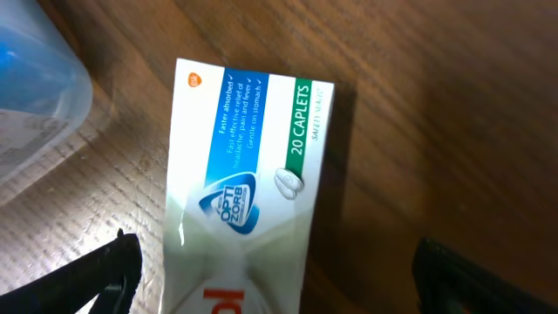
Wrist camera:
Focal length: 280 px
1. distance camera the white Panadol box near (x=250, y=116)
Approximately 0.085 m.
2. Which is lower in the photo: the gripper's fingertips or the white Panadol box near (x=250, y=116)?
The gripper's fingertips.
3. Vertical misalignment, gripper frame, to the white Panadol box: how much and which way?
0.047 m up.
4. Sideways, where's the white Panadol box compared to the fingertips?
0.008 m to the left.
